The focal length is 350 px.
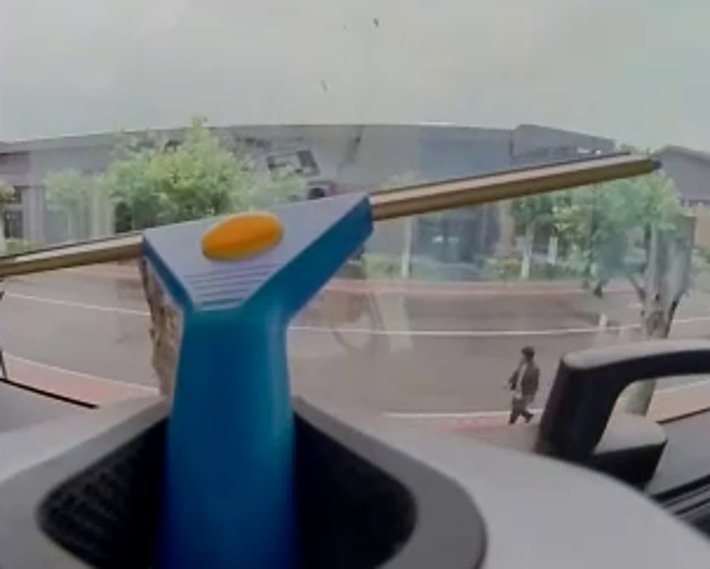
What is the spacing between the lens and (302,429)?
0.086 meters

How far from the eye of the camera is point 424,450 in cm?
7.0

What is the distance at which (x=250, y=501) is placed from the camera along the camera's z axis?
0.231 ft

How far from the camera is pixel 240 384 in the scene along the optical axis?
0.080 meters

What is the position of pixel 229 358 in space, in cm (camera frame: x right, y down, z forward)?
(-2.9, 1.9, 8.2)

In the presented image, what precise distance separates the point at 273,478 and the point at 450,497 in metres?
0.040

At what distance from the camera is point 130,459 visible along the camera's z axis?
62mm

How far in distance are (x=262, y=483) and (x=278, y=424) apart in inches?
0.55

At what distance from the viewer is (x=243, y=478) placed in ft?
0.238

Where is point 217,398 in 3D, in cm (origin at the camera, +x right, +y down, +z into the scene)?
(-3.1, 2.8, 7.8)

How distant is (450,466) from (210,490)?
4.9cm

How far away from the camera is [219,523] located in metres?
0.066

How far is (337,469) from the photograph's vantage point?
7.6cm

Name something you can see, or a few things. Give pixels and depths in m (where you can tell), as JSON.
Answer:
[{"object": "glass", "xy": [419, 10]}, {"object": "squeegee handle", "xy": [217, 530], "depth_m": 0.065}, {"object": "blade bar", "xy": [419, 201]}]
